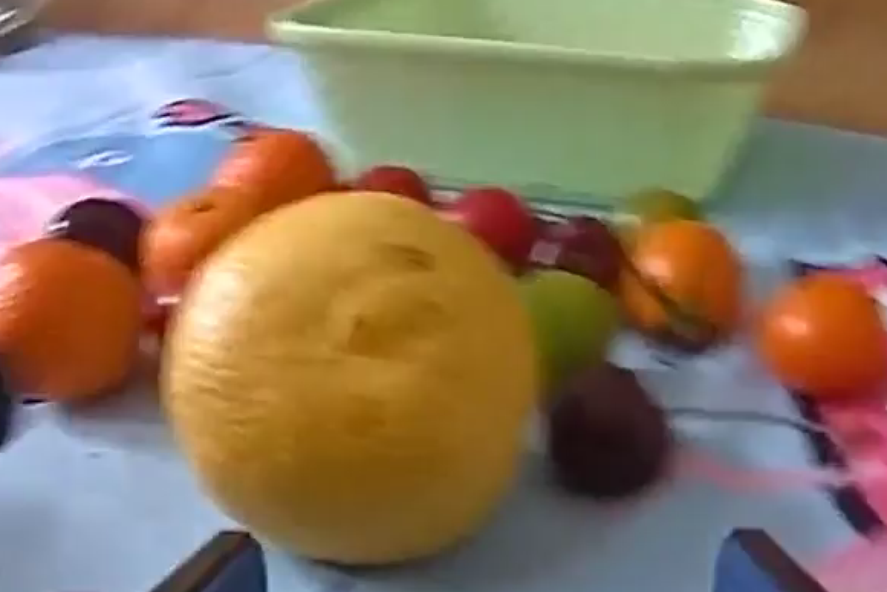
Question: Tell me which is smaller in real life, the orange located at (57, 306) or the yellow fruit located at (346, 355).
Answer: orange

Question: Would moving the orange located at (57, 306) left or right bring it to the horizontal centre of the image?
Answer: right

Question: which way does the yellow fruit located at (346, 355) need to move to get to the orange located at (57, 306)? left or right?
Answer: left

